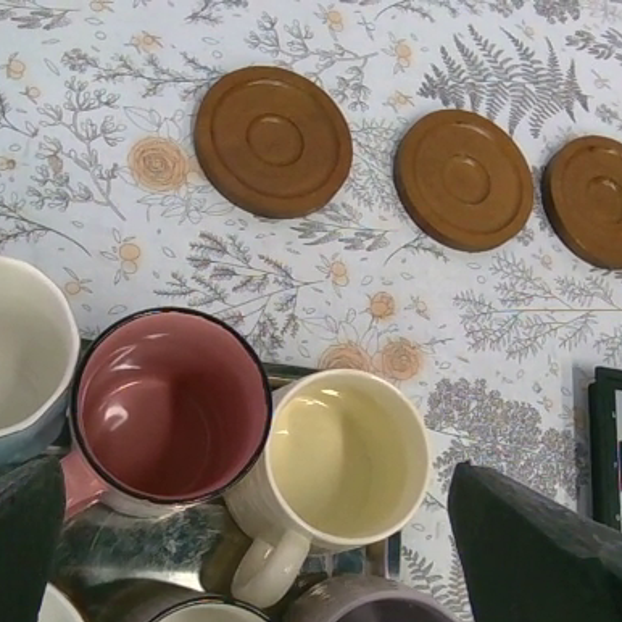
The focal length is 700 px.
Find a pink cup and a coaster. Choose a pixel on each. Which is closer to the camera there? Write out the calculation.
Pink cup: at (170, 411), depth ≈ 41.1 cm
Coaster: at (274, 140), depth ≈ 47.0 cm
Comparison: 41.1 < 47.0
Answer: pink cup
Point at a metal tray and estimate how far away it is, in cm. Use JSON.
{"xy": [184, 548], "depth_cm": 40.0}
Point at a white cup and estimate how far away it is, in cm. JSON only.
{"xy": [331, 495], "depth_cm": 42.3}
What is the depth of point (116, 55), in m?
0.460
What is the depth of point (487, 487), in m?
0.126
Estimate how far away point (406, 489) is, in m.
0.368
